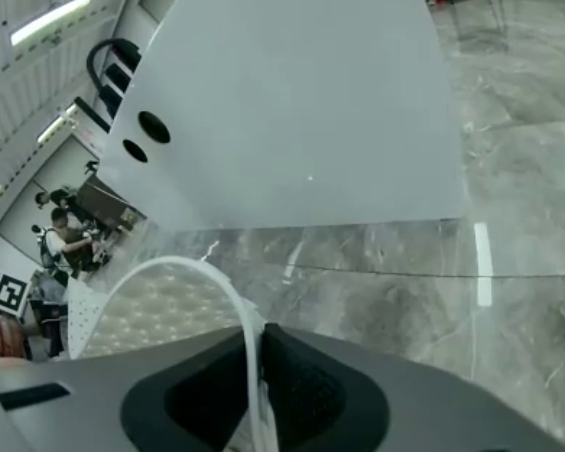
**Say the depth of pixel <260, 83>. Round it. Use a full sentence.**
Pixel <260, 83> lies at roughly 0.31 m from the camera.

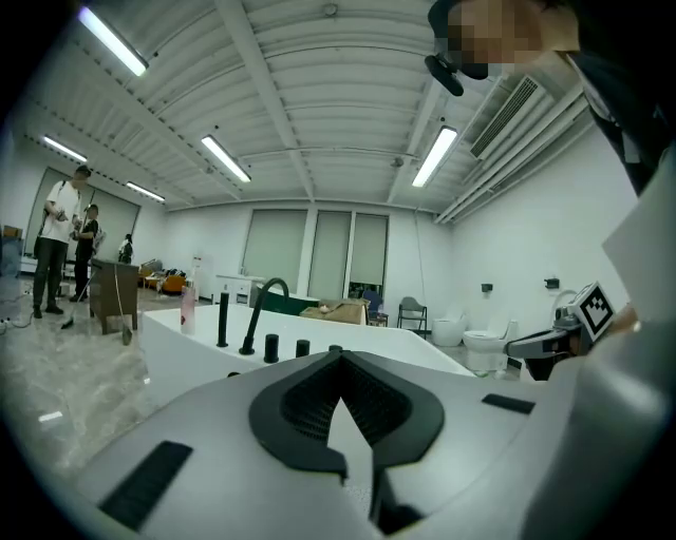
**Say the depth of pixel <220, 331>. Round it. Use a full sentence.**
Pixel <220, 331> lies at roughly 0.46 m from the camera.

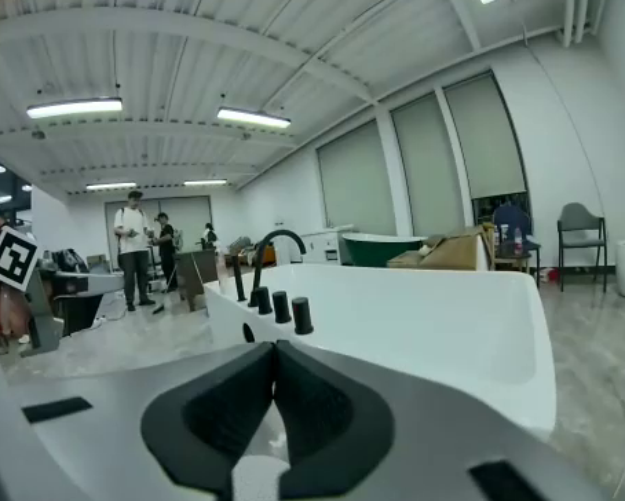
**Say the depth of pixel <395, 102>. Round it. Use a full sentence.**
Pixel <395, 102> lies at roughly 2.87 m from the camera.

